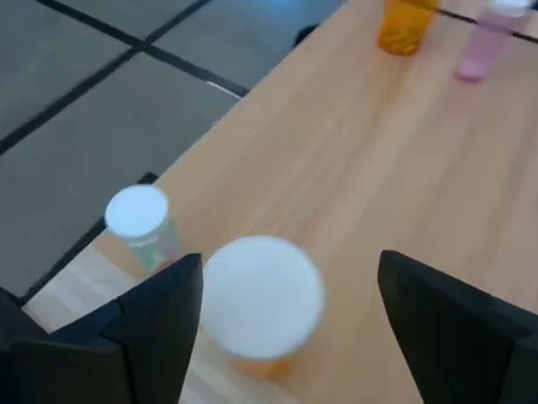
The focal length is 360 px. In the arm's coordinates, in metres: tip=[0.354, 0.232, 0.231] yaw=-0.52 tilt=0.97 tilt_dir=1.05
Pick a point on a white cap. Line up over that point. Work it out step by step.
White cap: pixel (265, 293)
Going straight down, the gripper lands at: (286, 294)
Gap right in the picture ≈ -0.007 m
Gap up in the picture ≈ 0.000 m
Picture right, in the arm's axes = (cos(yaw), sin(yaw)) = (cos(-0.52), sin(-0.52)) = (0.868, -0.497)
Picture up, in the arm's axes = (-sin(yaw), cos(yaw)) = (0.497, 0.868)
Move = gap right × picture right + gap up × picture up = -0.007 × (0.868, -0.497) + 0.000 × (0.497, 0.868) = (-0.006, 0.003) m
Goal = tip + move = (0.354, 0.232) + (-0.006, 0.003) = (0.348, 0.235) m
Distance to move = √((-0.006)² + 0.003²) = 0.007 m
Already lined up (within 0.02 m)? 0.007 < 0.02, so yes
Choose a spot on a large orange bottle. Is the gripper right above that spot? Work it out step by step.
Large orange bottle: pixel (408, 31)
Going straight down, the gripper lands at: (286, 294)
Gap right in the picture ≈ 0.113 m
Gap up in the picture ≈ 0.237 m
Picture right, in the arm's axes = (cos(yaw), sin(yaw)) = (cos(-0.52), sin(-0.52)) = (0.868, -0.497)
Picture up, in the arm's axes = (-sin(yaw), cos(yaw)) = (0.497, 0.868)
Move = gap right × picture right + gap up × picture up = 0.113 × (0.868, -0.497) + 0.237 × (0.497, 0.868) = (0.216, 0.150) m
Goal = tip + move = (0.354, 0.232) + (0.216, 0.150) = (0.570, 0.382) m
Distance to move = √(0.216² + 0.150²) = 0.263 m
Lined up (within 0.02 m)? 0.263 ≥ 0.02, so no
